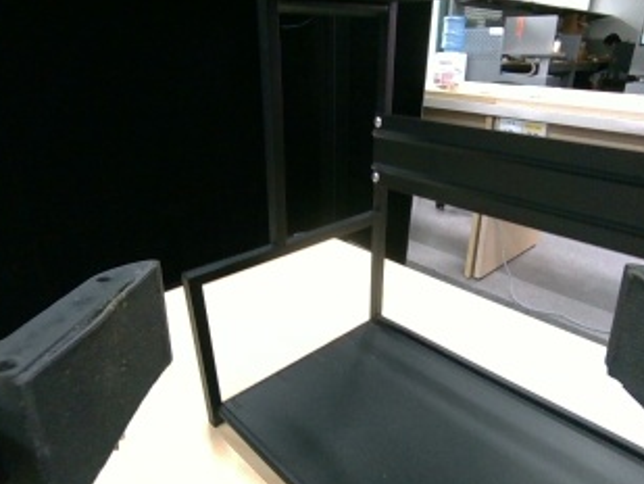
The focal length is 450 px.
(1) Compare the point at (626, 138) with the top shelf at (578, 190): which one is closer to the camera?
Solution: The nearer one is the top shelf at (578, 190).
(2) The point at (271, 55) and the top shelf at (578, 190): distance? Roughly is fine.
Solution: Estimated: 212 mm.
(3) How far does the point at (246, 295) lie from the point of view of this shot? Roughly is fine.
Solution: Approximately 545 mm.
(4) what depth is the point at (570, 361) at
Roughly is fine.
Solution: The point at (570, 361) sits about 421 mm away.
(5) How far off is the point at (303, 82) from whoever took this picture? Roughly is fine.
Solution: Looks like 1500 mm.
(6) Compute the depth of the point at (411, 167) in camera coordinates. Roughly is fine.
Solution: The point at (411, 167) sits about 370 mm away.
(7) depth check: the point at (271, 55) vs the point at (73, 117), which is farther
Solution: The point at (73, 117), by depth.
